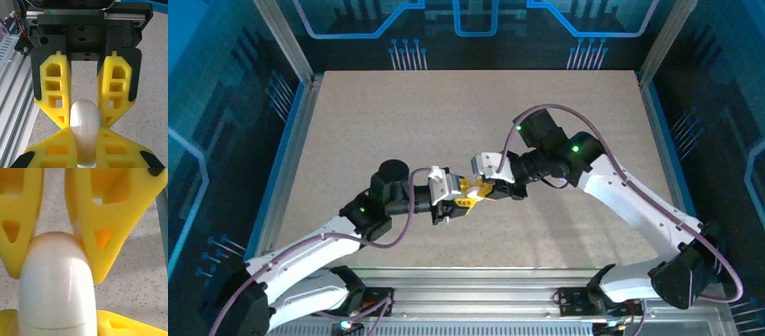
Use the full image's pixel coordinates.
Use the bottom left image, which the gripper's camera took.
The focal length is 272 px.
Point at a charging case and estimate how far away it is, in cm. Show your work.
Pixel: (57, 302)
Edges: (17, 314), (95, 311)
Apparent size = √((95 − 17)² + (314 − 311)²) = 78 px
Actual size ≈ 2.0 cm
Distance = focal length × actual size / apparent size = 272 × 2.0 / 78 = 7.0 cm
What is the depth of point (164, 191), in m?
0.549
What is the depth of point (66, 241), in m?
0.074
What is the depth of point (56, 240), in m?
0.074
